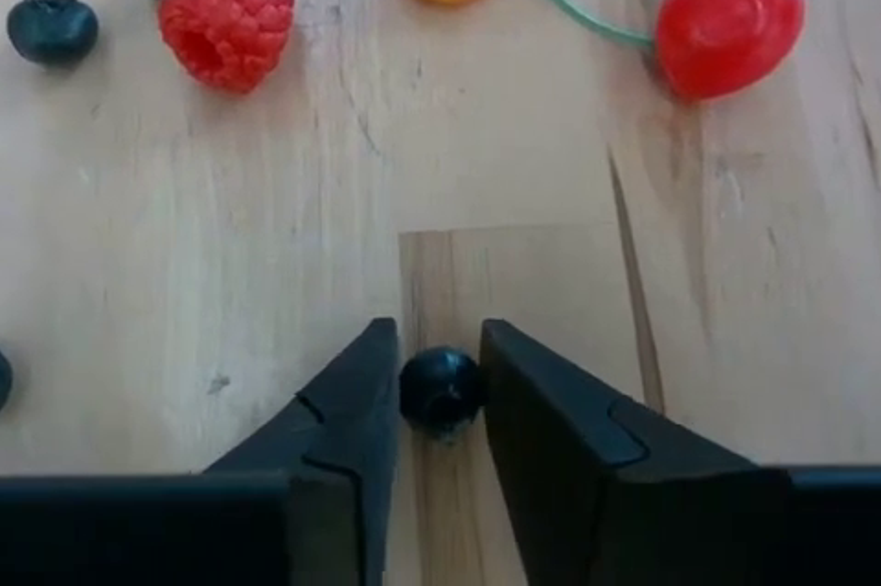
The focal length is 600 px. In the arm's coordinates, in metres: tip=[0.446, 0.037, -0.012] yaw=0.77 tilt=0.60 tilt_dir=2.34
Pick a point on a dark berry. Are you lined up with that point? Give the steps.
Dark berry: at (440, 390)
Where the gripper would land if it went straight down: (451, 355)
Error right in the image ≈ -0.002 m
Error up in the image ≈ -0.006 m
Image right, in the arm's axes = (cos(yaw), sin(yaw)) = (cos(0.77), sin(0.77)) = (0.718, 0.696)
Image up, in the arm's axes = (-sin(yaw), cos(yaw)) = (-0.696, 0.718)
Move = error right × image right + error up × image up = -0.002 × (0.718, 0.696) + (-0.006) × (-0.696, 0.718) = (0.003, -0.006) m
Target = tip + move = (0.446, 0.037) + (0.003, -0.006) = (0.449, 0.031) m
Length of the move = √(0.003² + (-0.006)²) = 0.007 m
Lined up (within 0.02 m)? 0.007 < 0.02, so yes
